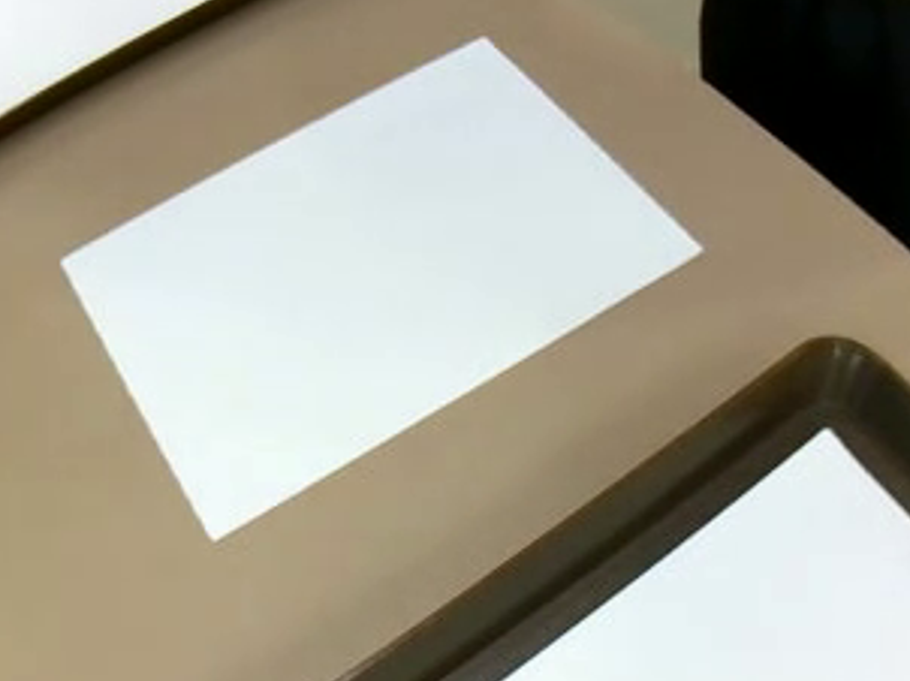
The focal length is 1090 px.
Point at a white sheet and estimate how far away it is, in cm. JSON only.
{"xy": [408, 248], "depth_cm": 58.1}
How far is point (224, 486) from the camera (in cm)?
52.5
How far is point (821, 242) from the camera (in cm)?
55.4
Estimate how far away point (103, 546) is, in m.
0.517
